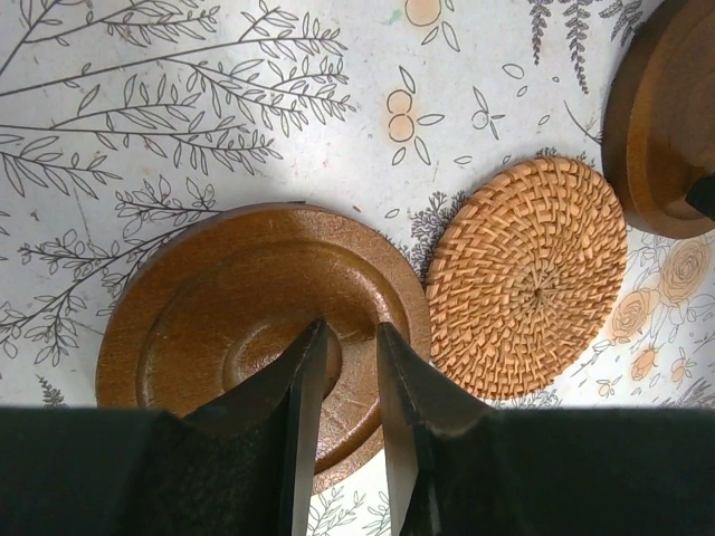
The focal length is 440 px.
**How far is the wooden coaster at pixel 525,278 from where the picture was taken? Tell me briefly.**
The estimated depth of the wooden coaster at pixel 525,278 from the camera is 17.8 cm.

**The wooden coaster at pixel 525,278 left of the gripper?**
no

